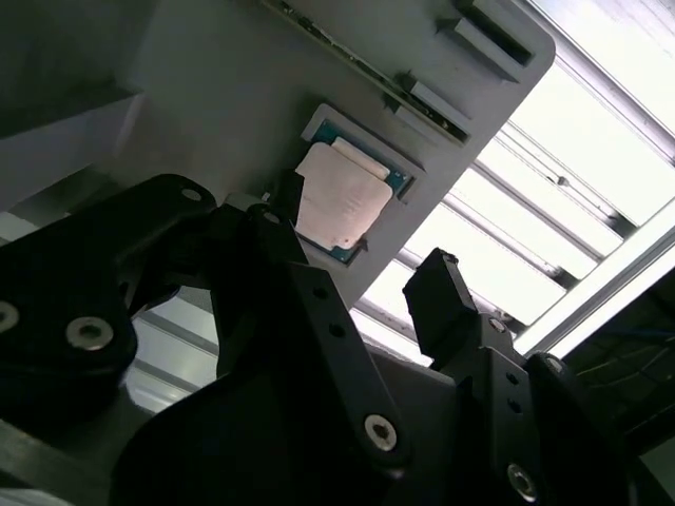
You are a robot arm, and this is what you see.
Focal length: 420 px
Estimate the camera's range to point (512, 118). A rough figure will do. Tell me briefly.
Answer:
The range from the camera to point (512, 118) is 20 centimetres.
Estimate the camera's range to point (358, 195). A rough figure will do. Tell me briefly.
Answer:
The range from the camera to point (358, 195) is 19 centimetres.
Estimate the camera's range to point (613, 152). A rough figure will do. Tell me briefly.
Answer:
The range from the camera to point (613, 152) is 20 centimetres.
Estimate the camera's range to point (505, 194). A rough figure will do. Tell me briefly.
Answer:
The range from the camera to point (505, 194) is 21 centimetres.
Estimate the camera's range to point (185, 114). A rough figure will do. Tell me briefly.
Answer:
The range from the camera to point (185, 114) is 19 centimetres.
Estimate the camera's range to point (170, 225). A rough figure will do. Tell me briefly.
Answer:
The range from the camera to point (170, 225) is 9 centimetres.
